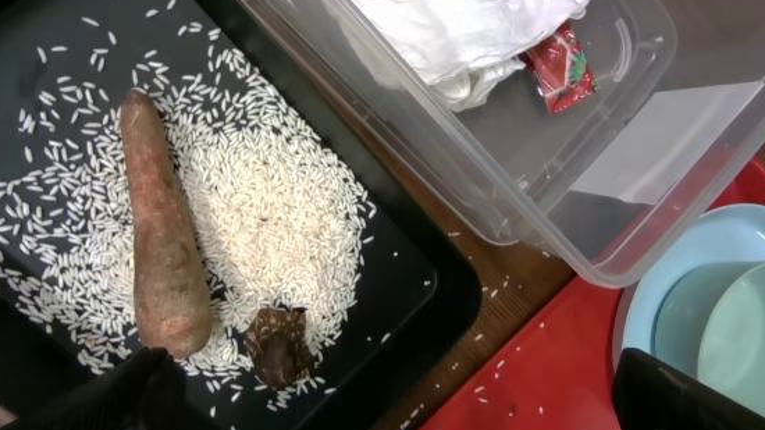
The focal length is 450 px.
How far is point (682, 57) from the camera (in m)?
0.283
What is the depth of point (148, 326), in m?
0.206
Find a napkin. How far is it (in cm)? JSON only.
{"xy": [455, 17], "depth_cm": 22.4}
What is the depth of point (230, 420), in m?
0.248
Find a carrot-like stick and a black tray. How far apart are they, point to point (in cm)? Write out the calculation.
Carrot-like stick: at (162, 226), depth: about 20.9 cm
Black tray: at (412, 288), depth: about 26.8 cm
Offset in the image plane: about 12.4 cm
Depth offset = 26.8 - 20.9 = 5.9 cm
Total distance = sqrt(offset in the image plane^2 + depth offset^2) = sqrt(12.4^2 + 5.9^2) = 13.7 cm
